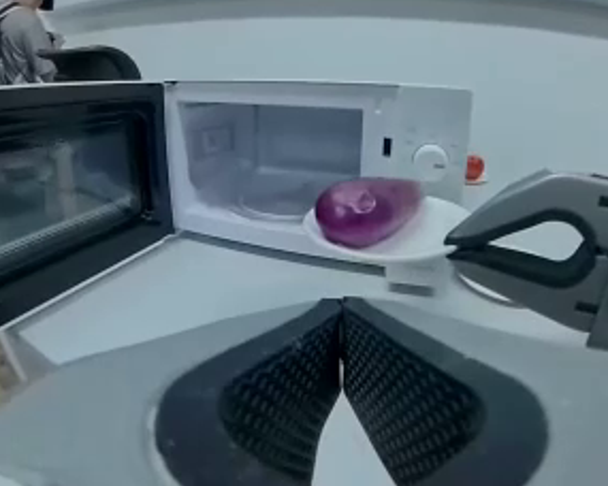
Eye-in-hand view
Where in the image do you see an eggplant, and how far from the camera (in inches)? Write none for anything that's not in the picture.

<365, 212>, 7.9 inches

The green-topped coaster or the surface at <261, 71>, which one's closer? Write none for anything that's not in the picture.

none

